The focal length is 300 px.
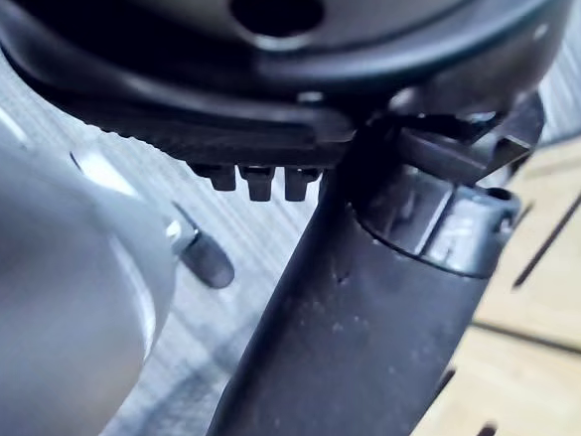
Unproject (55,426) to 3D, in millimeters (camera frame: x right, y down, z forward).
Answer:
(-115, 101, 137)

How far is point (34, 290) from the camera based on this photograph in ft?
0.445

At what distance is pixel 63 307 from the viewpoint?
0.146m

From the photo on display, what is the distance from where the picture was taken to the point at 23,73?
0.051 metres

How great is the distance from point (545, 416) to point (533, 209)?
44.7 centimetres

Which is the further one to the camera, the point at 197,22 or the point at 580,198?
the point at 580,198

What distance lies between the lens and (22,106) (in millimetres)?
530

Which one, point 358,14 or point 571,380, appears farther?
point 571,380

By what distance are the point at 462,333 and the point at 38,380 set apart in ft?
0.563

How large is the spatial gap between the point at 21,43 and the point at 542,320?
0.556 metres

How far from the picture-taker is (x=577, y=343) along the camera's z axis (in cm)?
34.5

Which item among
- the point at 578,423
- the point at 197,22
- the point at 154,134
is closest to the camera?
the point at 197,22

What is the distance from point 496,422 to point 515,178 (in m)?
0.636

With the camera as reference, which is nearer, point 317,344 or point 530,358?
point 317,344

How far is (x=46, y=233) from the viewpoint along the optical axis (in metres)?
0.154

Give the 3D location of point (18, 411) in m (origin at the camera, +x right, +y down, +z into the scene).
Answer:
(-0.115, 0.082, 0.119)

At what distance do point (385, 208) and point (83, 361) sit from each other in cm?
17.8

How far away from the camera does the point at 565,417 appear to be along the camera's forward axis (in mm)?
293

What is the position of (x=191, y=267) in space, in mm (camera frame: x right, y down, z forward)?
(-194, 98, 572)

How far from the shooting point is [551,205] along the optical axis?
23.13 inches

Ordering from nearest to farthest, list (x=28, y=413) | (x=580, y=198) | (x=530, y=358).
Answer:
(x=28, y=413), (x=530, y=358), (x=580, y=198)

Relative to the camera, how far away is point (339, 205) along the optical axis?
0.183 feet

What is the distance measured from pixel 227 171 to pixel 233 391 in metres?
0.075
